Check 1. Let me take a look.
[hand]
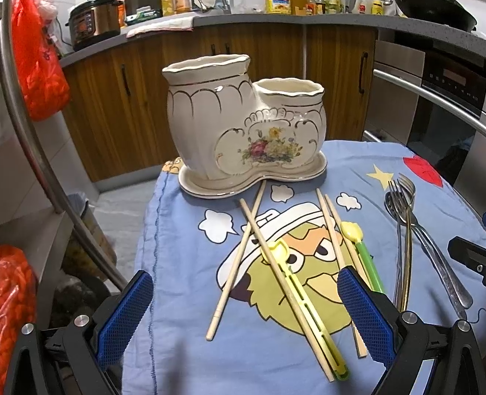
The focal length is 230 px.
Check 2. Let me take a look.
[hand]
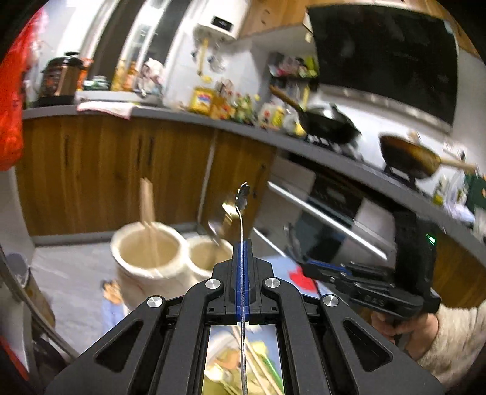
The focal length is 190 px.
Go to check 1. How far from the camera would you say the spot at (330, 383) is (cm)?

The depth is 10.9 cm.

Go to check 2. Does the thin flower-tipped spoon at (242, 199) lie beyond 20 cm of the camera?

No

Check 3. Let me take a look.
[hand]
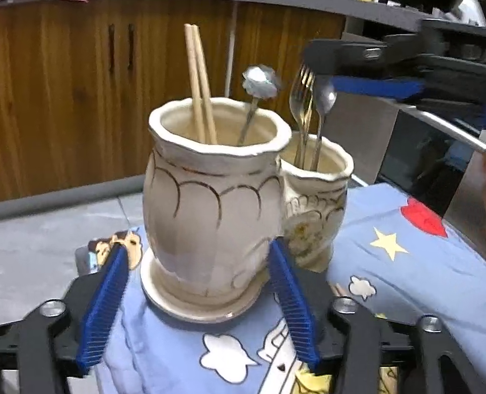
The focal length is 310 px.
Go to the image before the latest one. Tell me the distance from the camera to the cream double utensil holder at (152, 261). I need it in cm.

20.9 cm from the camera.

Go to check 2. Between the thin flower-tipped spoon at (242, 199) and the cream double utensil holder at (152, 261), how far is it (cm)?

I'd say 14.6 cm.

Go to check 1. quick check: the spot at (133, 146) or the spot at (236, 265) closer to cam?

Should be the spot at (236, 265).

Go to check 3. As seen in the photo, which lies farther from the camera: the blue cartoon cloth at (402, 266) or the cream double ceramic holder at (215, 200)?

the blue cartoon cloth

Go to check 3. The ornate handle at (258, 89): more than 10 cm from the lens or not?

Yes

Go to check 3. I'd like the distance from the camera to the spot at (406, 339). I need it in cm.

Around 7.4 cm.

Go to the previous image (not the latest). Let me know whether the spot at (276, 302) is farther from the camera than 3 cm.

Yes

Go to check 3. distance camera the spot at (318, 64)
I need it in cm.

Approximately 14.6 cm.

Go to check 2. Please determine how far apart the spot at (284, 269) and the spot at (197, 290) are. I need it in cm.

Estimated: 39.7 cm.

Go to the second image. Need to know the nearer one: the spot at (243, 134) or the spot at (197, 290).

The spot at (197, 290), I think.

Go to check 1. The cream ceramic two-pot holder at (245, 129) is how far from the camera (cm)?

Around 20.7 cm.

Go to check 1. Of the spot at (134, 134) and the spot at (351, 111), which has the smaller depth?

The spot at (351, 111) sits closer.

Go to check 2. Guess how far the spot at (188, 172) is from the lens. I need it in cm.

Roughly 107.6 cm from the viewpoint.

